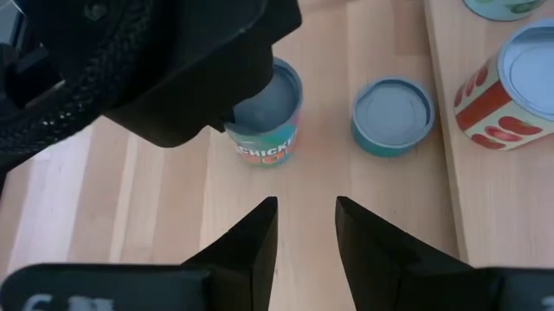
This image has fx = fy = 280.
Distance of the spot at (353, 37) from the lens, in mm?
Answer:
287
What's the distance from my viewpoint to the spot at (173, 175), in mm?
Answer:
281
Can you estimate how far the spot at (61, 177) is from the spot at (30, 181), in mm?
Answer:
38
